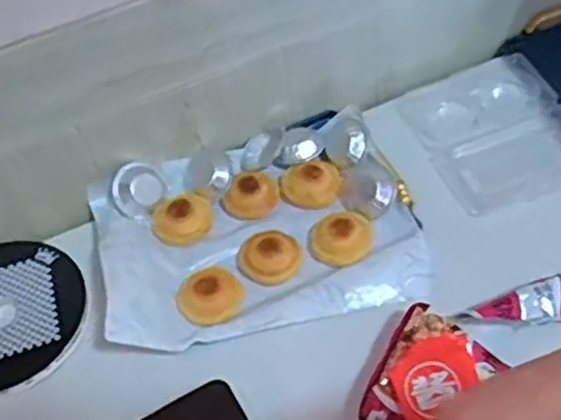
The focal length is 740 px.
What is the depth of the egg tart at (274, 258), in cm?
79.5
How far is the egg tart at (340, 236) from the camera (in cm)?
80.3
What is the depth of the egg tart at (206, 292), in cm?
76.8
